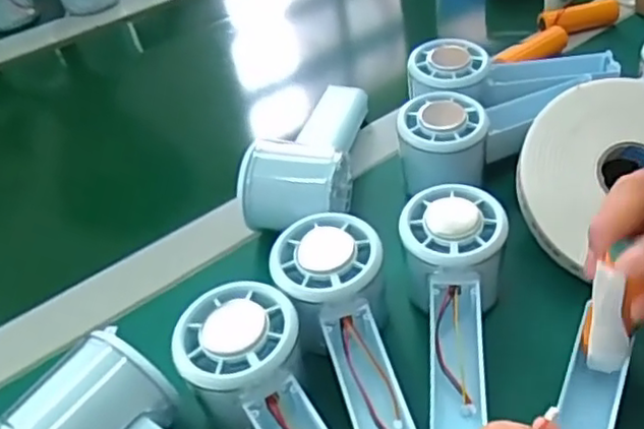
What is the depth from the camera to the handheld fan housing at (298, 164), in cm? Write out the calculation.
Opposite edges: (329, 85), (329, 212)
Physical size across the view ≈ 8.8 cm
Size in pixels = 212 − 85 = 127 px
Focal length ≈ 660 px
Distance = focal length × physical size ÷ size in pixels = 660 × 8.8 ÷ 127 = 45.7 cm
